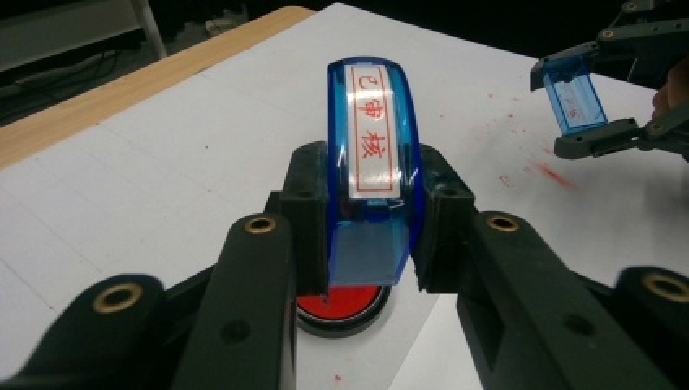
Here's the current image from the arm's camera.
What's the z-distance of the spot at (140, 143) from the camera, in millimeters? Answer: approx. 313 mm
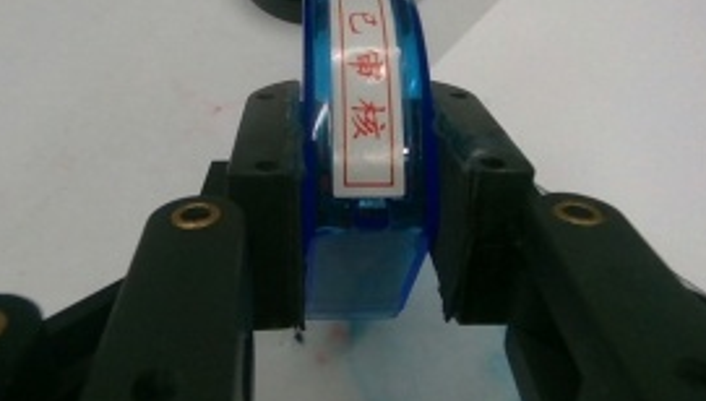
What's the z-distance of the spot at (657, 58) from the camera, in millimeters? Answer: approx. 171 mm
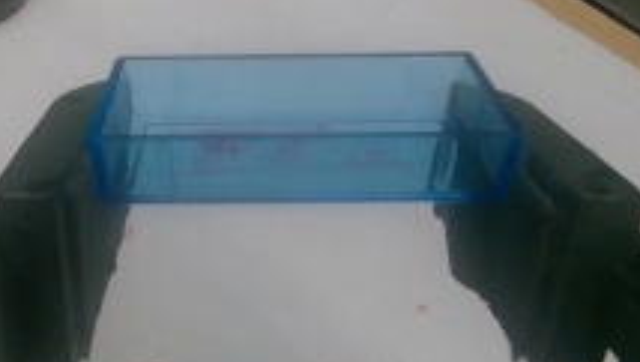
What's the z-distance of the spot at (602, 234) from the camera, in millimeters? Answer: approx. 75 mm
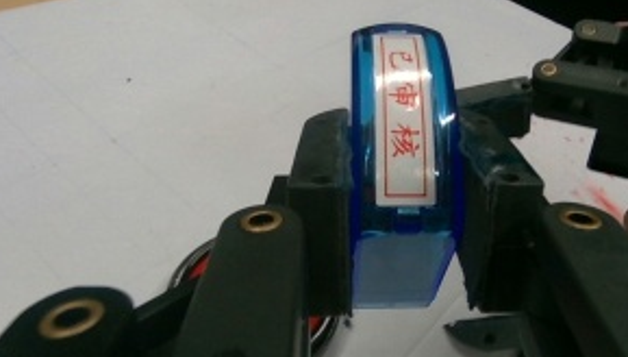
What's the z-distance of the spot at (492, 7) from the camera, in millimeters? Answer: approx. 447 mm
